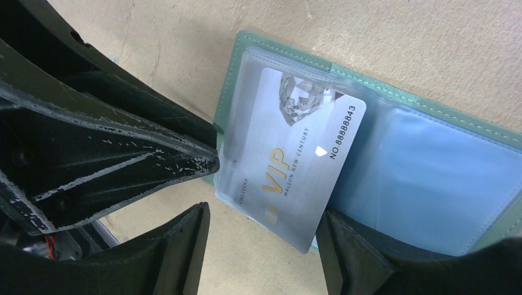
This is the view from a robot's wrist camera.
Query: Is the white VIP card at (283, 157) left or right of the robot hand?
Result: That's right.
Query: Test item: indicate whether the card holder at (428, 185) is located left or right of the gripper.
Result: Right, judging by the image.
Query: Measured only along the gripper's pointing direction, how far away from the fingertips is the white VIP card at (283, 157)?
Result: Roughly 19 mm ahead of the tips.
